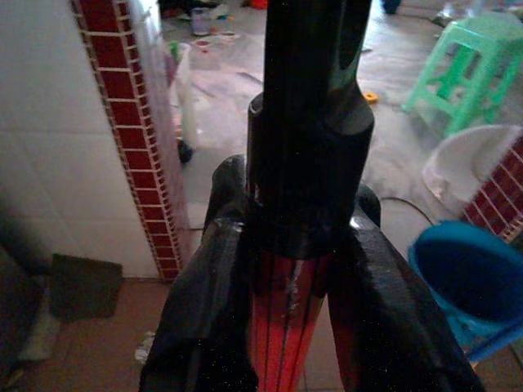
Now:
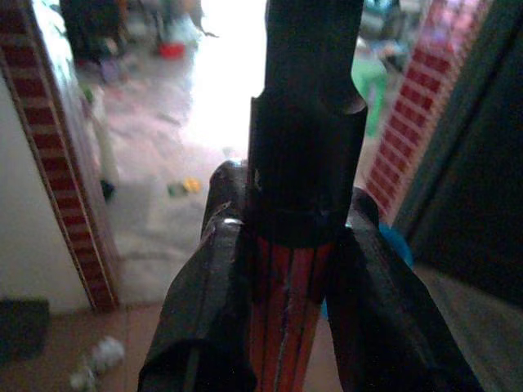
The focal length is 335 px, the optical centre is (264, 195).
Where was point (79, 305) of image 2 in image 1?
[149, 273]
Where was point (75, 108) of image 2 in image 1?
[158, 74]
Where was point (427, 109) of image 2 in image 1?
out of view
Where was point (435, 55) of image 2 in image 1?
out of view
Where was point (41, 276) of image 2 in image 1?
[115, 243]
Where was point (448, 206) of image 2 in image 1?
out of view
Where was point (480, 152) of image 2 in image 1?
out of view
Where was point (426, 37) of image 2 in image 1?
out of view
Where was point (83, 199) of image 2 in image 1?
[159, 175]
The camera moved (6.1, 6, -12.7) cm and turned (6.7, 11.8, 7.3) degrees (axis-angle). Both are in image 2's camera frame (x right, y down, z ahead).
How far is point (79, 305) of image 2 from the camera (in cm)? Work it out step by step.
Same point in image 1: (149, 273)
Lens distortion: small
With the camera's turn undone = (149, 273) rotated by (-6.7, -11.8, -7.3) degrees = (74, 347)
Shift in y = 347 - 305 = 42 px
Pixels from centre = 347 - 195 = 152 px
Depth = (focal length × move down - pixels from centre × move ahead) / shift = (335 × 6 - 152 × (-12.7)) / 42 = (2010 - (-1930.4)) / 42 = 3940.4 / 42 = 93.8 cm
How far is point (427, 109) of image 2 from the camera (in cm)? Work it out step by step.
Same point in image 1: out of view, so can't triangulate
Depth ≈ 93.0 cm
